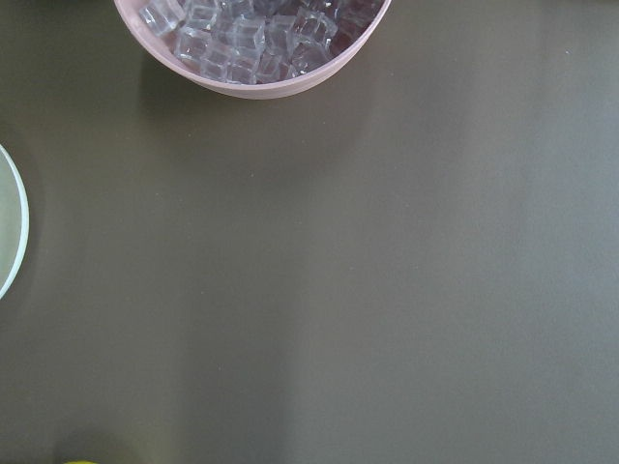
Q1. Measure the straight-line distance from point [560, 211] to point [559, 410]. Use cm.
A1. Approximately 16.1cm.

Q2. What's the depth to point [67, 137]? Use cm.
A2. 38.7cm from the camera.

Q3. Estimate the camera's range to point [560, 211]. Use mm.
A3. 367mm.

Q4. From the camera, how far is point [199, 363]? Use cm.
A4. 37.2cm.

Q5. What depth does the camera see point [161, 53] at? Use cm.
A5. 30.4cm from the camera.

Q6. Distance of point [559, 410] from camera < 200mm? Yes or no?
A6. no

